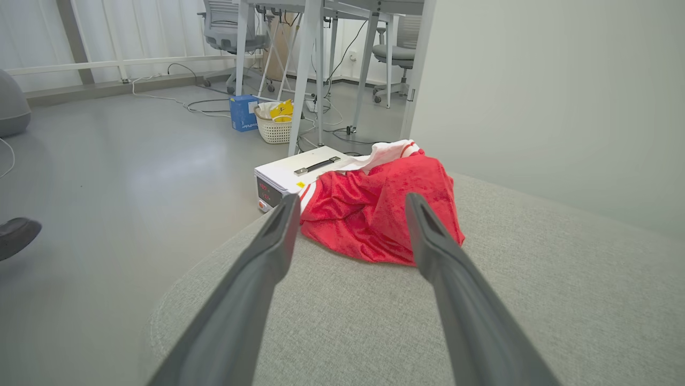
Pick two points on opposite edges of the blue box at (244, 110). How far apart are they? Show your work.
Real span ≈ 21.6 cm
Edges: (243, 95), (247, 131)
Span in the image = √((247 - 243)² + (131 - 95)²) = 36 px
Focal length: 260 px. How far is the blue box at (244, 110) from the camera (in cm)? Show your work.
Depth = focal length · real span / span in the image = 260 · 21.6 / 36 = 156.0 cm
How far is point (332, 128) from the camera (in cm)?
180.7
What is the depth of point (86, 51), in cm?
192.0
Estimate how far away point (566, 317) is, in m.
0.234
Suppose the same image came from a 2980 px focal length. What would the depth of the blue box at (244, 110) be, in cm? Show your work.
Depth = focal length · real span / span in the image = 2980 · 21.6 / 36 = 1788.0 cm
